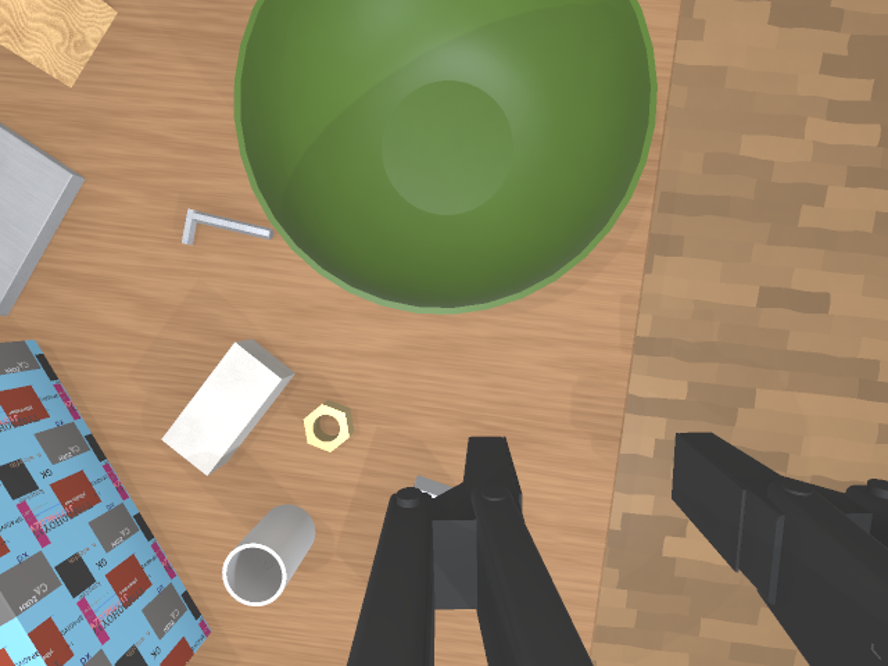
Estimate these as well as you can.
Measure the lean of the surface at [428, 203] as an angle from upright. 90°
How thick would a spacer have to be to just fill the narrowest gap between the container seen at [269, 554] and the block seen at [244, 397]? 4.1 cm
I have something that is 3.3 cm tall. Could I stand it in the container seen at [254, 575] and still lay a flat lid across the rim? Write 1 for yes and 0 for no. 1
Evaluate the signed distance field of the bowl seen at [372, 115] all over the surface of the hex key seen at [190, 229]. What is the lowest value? 4.3 cm
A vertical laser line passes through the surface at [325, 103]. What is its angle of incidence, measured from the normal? 47°
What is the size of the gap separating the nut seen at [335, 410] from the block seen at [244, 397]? 2.3 cm
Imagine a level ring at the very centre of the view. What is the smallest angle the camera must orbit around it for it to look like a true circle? 5°
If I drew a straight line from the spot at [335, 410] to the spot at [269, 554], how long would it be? 10.4 cm
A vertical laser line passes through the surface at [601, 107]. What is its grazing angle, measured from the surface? 32°
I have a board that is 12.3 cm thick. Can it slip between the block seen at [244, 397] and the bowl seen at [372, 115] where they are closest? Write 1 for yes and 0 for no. 0
